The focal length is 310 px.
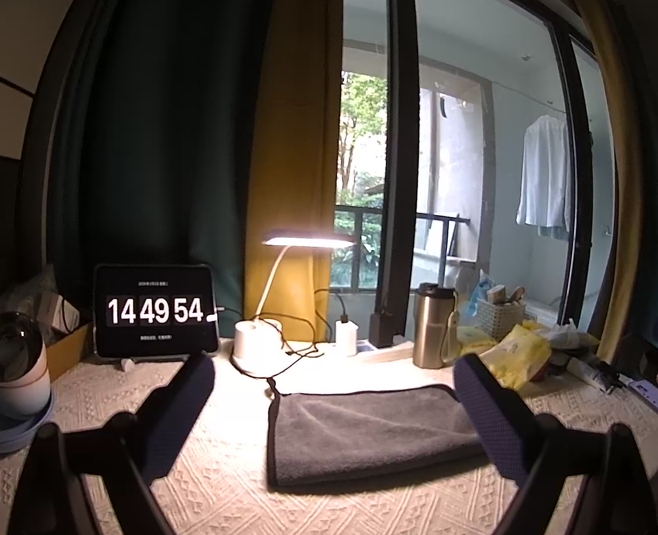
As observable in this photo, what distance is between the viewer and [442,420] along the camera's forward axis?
14.55 inches

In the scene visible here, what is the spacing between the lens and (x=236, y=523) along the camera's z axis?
0.197 metres

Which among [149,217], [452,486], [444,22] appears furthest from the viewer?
[444,22]

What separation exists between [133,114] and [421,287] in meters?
0.682

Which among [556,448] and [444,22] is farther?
[444,22]

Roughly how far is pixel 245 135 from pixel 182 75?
0.199 meters

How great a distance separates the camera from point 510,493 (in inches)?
8.78

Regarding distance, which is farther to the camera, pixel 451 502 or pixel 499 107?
pixel 499 107

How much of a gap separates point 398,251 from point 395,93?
0.430m

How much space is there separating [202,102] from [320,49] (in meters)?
0.251

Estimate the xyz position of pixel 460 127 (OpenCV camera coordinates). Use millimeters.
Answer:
(1132, -1219, 2280)

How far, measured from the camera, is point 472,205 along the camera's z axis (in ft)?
7.620

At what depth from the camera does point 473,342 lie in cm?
56.0

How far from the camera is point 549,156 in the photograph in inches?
59.00

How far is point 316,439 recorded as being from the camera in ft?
1.072

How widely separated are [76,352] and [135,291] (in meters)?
0.170

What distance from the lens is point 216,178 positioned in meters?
0.542

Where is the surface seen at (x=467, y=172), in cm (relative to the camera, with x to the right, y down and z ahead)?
(118.0, -81.6, 234.7)

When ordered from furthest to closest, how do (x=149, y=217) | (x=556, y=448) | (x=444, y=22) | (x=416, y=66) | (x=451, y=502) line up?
(x=444, y=22) → (x=416, y=66) → (x=149, y=217) → (x=451, y=502) → (x=556, y=448)

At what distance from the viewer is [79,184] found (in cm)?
47.3

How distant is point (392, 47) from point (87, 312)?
39.90 inches

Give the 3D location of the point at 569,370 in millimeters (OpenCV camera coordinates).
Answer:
(500, 211, 462)

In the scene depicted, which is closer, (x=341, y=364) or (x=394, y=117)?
(x=341, y=364)
